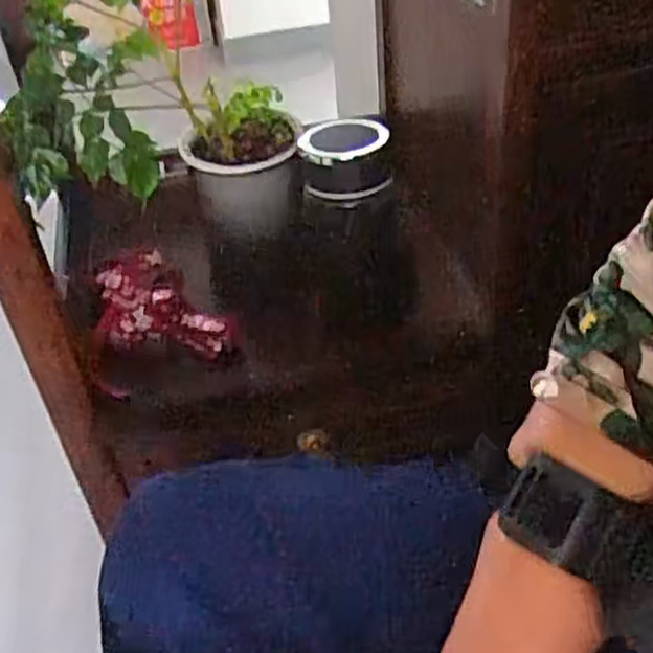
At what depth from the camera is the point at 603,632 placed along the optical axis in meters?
0.314

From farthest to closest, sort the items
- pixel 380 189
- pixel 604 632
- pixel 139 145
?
1. pixel 380 189
2. pixel 139 145
3. pixel 604 632

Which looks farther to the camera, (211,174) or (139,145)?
(211,174)

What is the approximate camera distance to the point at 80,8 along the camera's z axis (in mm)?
676

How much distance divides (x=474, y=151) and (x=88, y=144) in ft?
0.978

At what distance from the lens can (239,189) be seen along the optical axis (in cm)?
70.9

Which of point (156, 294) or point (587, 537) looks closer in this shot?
point (587, 537)

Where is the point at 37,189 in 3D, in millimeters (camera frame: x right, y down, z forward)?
(-192, -91, 535)

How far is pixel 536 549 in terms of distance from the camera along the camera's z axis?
0.323 metres

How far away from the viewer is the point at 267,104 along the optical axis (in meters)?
0.736

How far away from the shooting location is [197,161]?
686 mm

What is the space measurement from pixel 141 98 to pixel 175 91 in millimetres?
30

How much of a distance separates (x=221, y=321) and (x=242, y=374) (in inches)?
1.97

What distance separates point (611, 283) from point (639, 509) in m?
0.093

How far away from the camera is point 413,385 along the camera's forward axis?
777 mm

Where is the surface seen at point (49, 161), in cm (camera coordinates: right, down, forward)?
(-18.4, -11.0, 53.4)

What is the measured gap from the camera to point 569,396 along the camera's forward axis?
13.06 inches

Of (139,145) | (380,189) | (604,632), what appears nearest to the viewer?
(604,632)

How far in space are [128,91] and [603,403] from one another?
52.3 centimetres

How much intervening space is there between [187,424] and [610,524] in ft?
1.400

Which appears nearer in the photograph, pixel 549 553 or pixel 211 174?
pixel 549 553

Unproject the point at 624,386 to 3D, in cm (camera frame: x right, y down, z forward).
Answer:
(12.1, 2.4, 32.2)

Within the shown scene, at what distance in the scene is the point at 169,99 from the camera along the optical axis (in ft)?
2.308
